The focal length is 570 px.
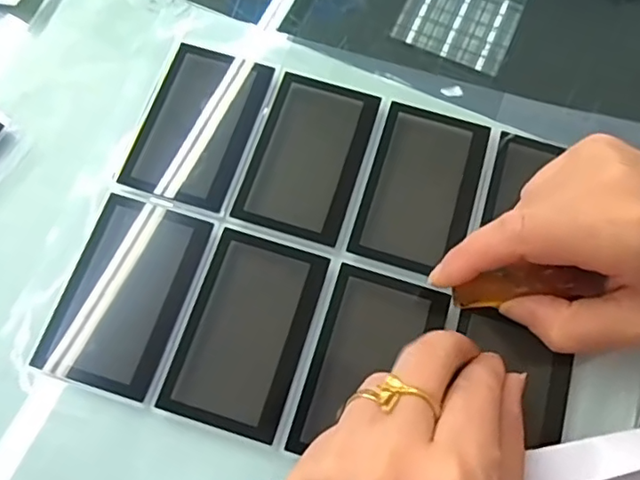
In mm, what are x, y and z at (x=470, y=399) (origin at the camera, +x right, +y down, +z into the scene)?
(51, 54, 195)

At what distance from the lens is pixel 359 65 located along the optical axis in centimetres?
30.7

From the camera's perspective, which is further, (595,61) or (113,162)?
(595,61)

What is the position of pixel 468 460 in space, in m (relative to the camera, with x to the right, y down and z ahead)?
(0.045, 0.067, 0.172)

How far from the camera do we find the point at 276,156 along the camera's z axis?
0.28 m

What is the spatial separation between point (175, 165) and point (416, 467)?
0.595 feet

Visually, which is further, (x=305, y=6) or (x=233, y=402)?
(x=305, y=6)

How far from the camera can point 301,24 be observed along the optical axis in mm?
313

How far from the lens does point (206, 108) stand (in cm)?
29.2

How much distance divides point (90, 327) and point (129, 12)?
0.18 metres

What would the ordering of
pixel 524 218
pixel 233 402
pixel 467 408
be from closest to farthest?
pixel 467 408
pixel 524 218
pixel 233 402

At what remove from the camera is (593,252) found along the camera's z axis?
0.21m

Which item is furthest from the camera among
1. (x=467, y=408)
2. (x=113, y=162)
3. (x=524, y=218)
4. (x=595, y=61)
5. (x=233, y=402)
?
(x=595, y=61)

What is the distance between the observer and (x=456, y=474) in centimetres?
16.7

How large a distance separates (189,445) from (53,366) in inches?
2.71

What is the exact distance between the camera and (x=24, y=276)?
0.867 ft

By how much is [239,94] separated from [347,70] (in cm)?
6.0

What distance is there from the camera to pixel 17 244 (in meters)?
0.27

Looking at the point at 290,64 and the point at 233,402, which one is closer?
the point at 233,402

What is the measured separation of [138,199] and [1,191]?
6.9cm

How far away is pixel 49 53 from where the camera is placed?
30.7cm

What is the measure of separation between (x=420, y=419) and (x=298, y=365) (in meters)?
0.08

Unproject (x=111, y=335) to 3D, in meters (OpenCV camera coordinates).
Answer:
(-0.092, 0.042, 0.253)
